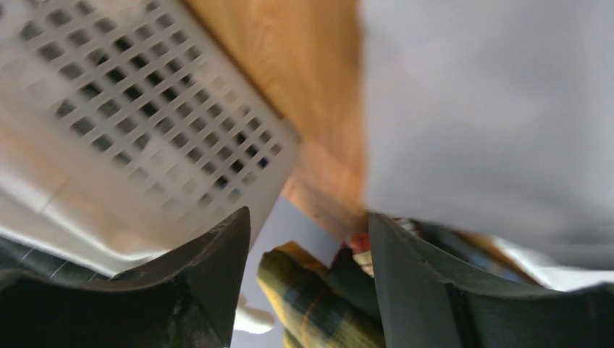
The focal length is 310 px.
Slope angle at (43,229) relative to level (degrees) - 64 deg
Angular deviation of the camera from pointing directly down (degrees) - 73 deg
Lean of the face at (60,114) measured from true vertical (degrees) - 19 deg
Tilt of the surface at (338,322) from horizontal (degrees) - 83 deg
